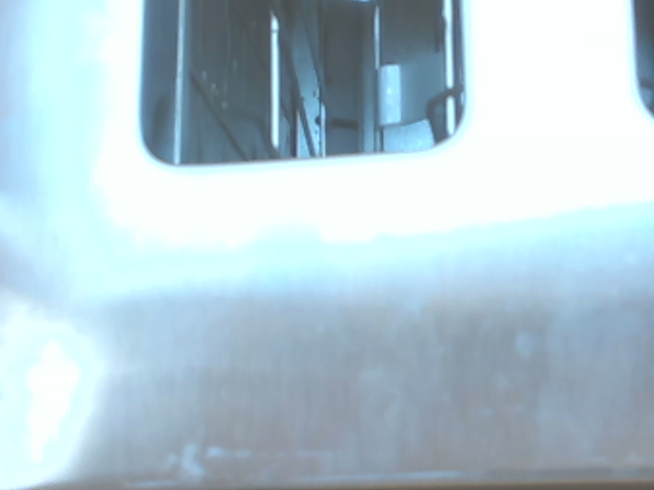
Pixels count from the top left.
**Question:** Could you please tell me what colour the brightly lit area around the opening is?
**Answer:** White

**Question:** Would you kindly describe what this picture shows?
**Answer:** It is a blurry, overexposed close-up of a pale, shiny surface with a rounded-corner opening at the top, through which thin upright bars can be seen.

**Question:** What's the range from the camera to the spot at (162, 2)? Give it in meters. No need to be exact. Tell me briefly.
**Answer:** The range from the camera to the spot at (162, 2) is 0.14 m.

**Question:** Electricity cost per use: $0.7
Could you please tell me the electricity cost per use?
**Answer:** $0.7

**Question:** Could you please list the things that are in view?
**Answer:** A pale shiny panel, a rounded opening with thin bars inside, and part of another dark opening at the right edge.

